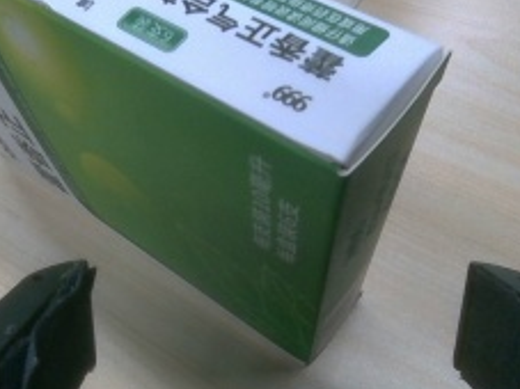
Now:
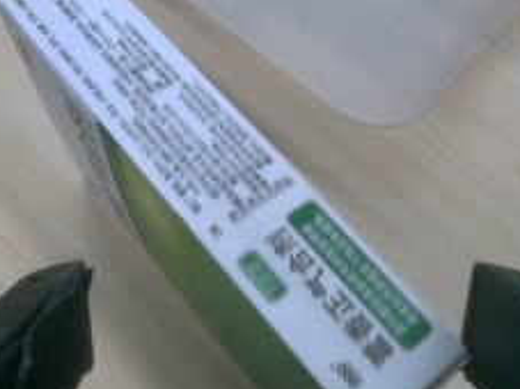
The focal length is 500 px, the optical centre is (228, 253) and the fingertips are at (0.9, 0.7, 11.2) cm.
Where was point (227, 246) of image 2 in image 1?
[101, 13]
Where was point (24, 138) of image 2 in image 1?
out of view
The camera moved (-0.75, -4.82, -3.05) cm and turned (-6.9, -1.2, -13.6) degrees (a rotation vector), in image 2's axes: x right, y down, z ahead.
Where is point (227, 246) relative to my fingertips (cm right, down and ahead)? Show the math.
Same point in image 1: (101, 13)
Lens distortion: small
Corrected for the turn = (101, 13) rotated by (6.9, 1.2, 13.6) degrees = (175, -89)
Disparity in y = -89 - 246 = -335 px
Pixels from centre = -89 - 253 = -342 px
Depth = (focal length * move down - pixels from centre * move ahead) / disparity = (500 * (-4.82) - (-342) * (-3.05)) / (-335) = (-2410 - 1043.1) / (-335) = -3453.1 / (-335) = 10.3 cm
Right of the camera = (x - centre x) * depth / focal length = (227 - 228) * 10.3 / 500 = 0.0 cm
Down from the camera = (y - centre y) * depth / focal length = (246 - 253) * 10.3 / 500 = -0.1 cm
From the fingertips = (right, down, depth) - fingertips = (0.0, -0.1, 10.3) - (0.9, 0.7, 11.2) = (-0.9, -0.8, -0.9) cm
Is that point where the fingertips would close? maybe
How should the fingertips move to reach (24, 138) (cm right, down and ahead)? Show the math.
Same point in image 1: out of view, so can't triangulate
Depth ~ 22.4 cm
Right of the camera = (x - centre x) * depth / focal length = (24 - 228) * 22.4 / 500 = -9.1 cm
Down from the camera = (y - centre y) * depth / focal length = (138 - 253) * 22.4 / 500 = -5.2 cm
From the fingertips = (right, down, depth) - fingertips = (-9.1, -5.2, 22.4) - (0.9, 0.7, 11.2) = (-10.0, -5.9, 11.2) cm
Is that point where the fingertips would close? no
